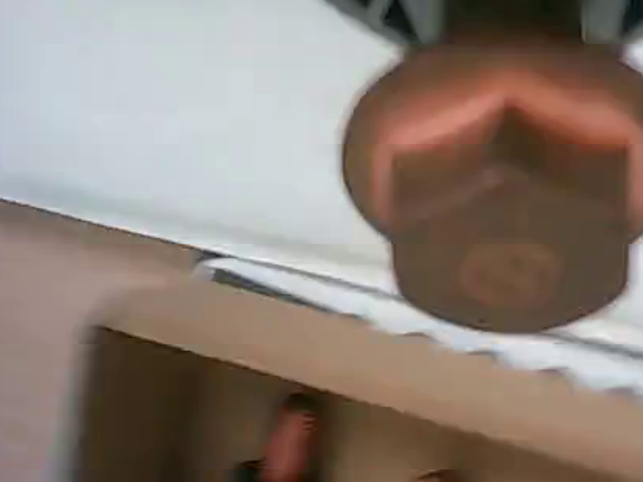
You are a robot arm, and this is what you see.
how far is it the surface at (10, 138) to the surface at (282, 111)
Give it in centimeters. 10.8
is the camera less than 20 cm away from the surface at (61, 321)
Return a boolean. False
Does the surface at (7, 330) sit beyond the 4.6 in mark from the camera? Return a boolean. True
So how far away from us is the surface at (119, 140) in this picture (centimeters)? 28.7
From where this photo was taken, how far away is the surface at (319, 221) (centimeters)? 30.2
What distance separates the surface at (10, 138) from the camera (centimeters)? 27.8
